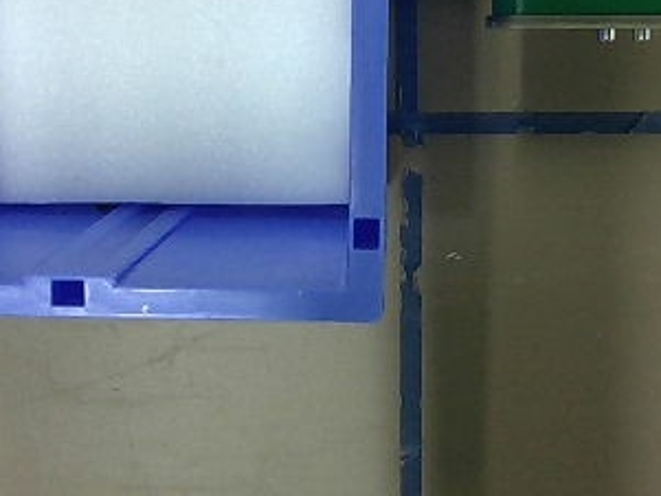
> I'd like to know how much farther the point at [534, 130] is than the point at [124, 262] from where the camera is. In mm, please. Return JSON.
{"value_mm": 95}
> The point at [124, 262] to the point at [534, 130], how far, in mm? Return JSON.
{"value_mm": 200}
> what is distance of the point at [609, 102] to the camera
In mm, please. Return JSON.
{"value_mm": 455}
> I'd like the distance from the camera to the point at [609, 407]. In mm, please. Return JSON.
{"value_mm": 486}
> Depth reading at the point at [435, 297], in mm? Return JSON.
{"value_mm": 481}
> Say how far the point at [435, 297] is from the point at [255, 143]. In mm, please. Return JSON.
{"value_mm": 117}
